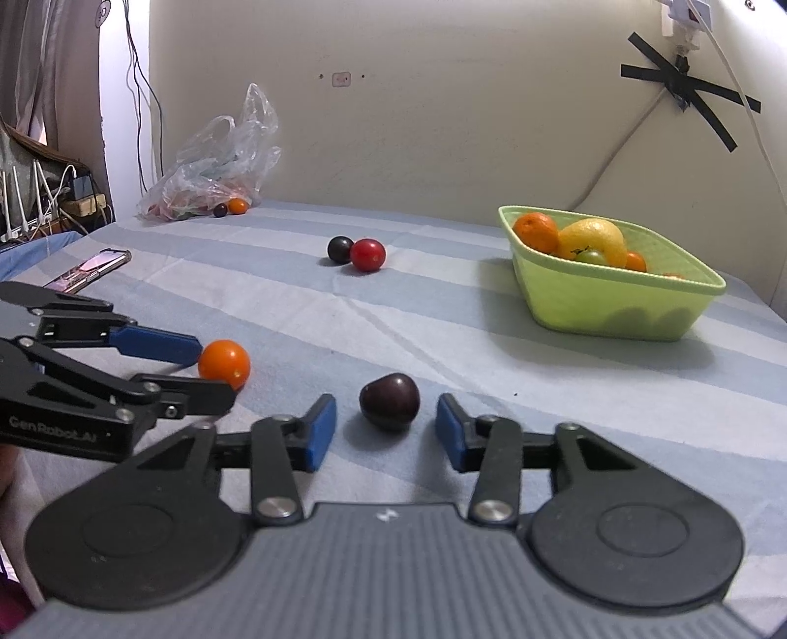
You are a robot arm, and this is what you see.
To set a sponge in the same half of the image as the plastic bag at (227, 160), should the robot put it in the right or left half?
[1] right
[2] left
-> [2] left
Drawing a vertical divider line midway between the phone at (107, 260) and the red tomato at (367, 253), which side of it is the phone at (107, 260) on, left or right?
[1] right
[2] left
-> [2] left
